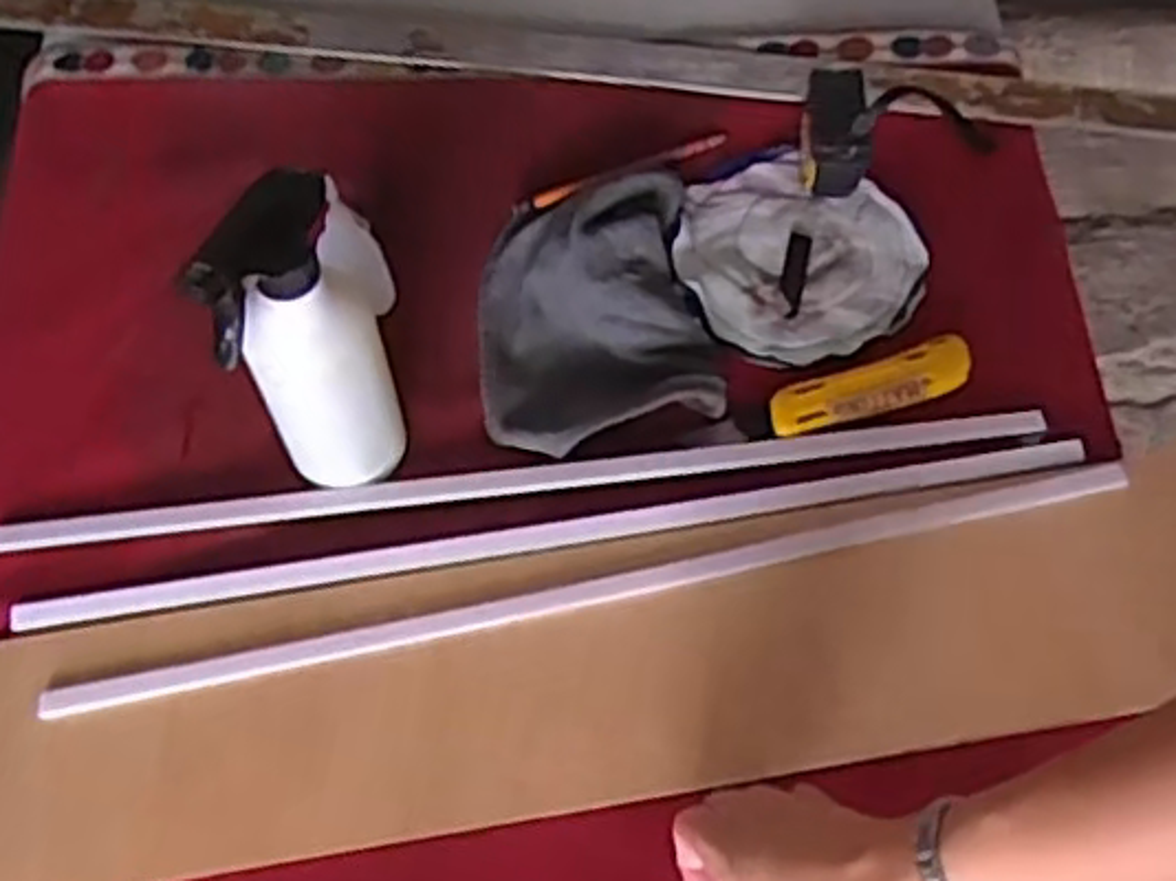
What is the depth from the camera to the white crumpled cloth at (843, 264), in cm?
79.9
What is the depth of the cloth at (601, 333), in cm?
76.7
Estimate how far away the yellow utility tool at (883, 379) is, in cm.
74.6
